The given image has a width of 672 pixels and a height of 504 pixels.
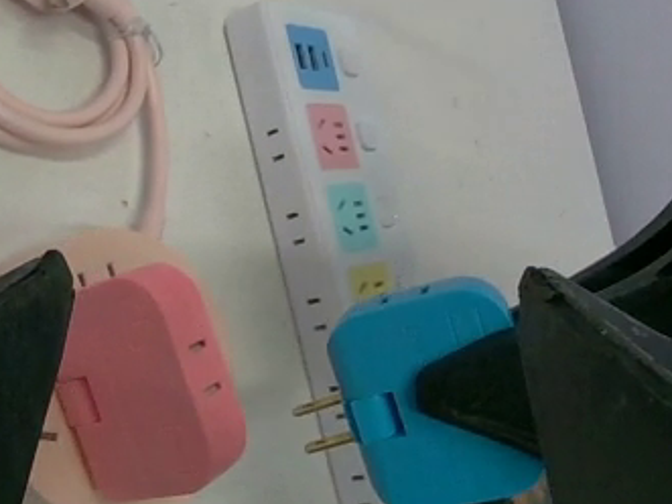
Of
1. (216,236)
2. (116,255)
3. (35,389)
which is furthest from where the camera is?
(216,236)

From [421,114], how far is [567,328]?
0.436 m

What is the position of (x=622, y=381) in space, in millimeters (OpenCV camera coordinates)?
(35, 16, 99)

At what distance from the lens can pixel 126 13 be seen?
31.8 centimetres

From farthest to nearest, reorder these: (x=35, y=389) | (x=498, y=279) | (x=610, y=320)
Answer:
(x=498, y=279) > (x=35, y=389) > (x=610, y=320)

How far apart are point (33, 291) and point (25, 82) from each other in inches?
7.54

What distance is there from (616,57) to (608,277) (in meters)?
0.733

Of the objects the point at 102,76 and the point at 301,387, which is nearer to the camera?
the point at 102,76

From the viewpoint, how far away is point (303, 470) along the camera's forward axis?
373 mm

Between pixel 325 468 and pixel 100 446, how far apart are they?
16.4 centimetres

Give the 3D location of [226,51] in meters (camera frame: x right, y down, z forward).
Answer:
(-0.055, -0.101, 0.394)

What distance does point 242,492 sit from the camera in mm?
340

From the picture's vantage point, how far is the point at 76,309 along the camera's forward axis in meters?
0.228

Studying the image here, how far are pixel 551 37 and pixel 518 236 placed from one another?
11.41 inches

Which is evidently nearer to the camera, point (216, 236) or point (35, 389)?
point (35, 389)

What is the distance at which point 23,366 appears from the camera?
5.08 inches

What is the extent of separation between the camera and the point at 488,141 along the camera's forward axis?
621 mm

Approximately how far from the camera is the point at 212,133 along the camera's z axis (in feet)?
1.225

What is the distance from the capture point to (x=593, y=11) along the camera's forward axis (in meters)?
0.906

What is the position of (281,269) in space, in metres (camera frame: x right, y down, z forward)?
(-0.027, 0.008, 0.390)

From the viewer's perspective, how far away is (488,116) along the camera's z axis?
24.86 inches

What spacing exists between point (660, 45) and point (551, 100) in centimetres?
19.5
